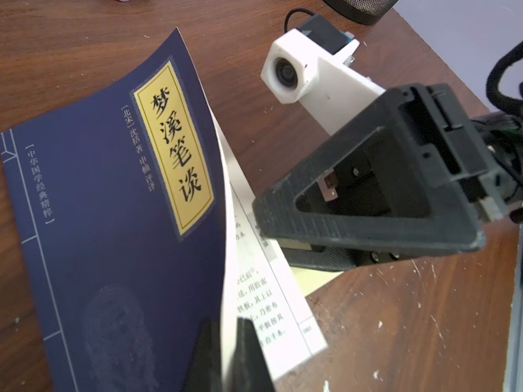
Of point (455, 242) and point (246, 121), point (246, 121) is lower.
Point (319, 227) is ten centimetres above the tabletop.
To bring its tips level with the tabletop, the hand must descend nine centimetres.
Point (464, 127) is fourteen centimetres above the tabletop.
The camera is nineteen centimetres above the tabletop.
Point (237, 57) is zero centimetres above the tabletop.
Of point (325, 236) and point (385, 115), point (385, 115) is higher.
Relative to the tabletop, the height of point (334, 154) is eleven centimetres.
